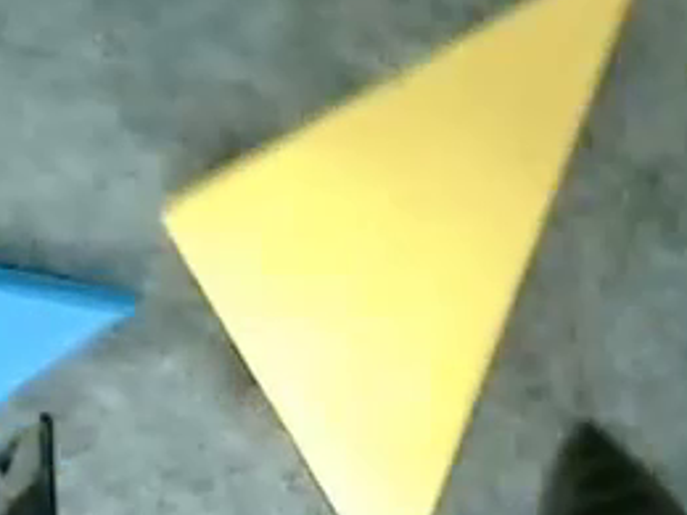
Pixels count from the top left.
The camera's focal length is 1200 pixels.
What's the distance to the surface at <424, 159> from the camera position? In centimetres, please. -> 16
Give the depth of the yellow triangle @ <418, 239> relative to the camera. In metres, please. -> 0.16
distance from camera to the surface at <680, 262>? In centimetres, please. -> 17
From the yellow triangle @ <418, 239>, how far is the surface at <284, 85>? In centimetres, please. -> 3
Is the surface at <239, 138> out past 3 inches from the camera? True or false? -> true
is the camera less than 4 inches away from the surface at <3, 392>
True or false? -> false
